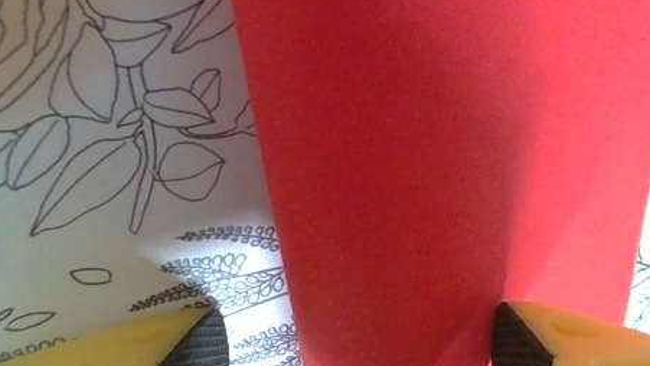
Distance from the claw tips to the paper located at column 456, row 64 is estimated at 4.7 centimetres.
